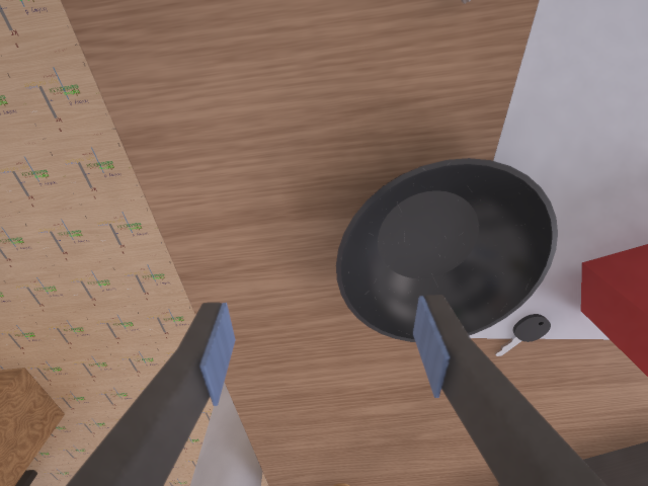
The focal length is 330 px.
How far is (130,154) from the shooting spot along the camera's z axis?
0.661 ft

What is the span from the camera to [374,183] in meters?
0.213

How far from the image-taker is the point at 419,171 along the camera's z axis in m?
0.169

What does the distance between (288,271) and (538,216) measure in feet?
0.544

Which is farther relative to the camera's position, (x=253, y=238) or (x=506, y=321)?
(x=506, y=321)

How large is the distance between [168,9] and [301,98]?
0.254 feet

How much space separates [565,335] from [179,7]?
36.5 cm

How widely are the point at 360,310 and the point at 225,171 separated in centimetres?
12.6

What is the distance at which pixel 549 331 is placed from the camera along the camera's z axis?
28.1cm

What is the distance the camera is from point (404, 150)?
0.202 meters

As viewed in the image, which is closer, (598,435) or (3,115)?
(598,435)

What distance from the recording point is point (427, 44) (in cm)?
17.4

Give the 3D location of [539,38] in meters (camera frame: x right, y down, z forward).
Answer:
(0.114, -0.108, 0.174)

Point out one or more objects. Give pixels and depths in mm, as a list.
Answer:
- key (527, 331): 276 mm
- bowl (448, 245): 232 mm

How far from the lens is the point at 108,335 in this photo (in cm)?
129.1

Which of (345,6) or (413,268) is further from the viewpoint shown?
(413,268)

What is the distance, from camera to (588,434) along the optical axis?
1.186 feet

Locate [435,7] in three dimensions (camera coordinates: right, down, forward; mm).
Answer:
(57, -119, 166)
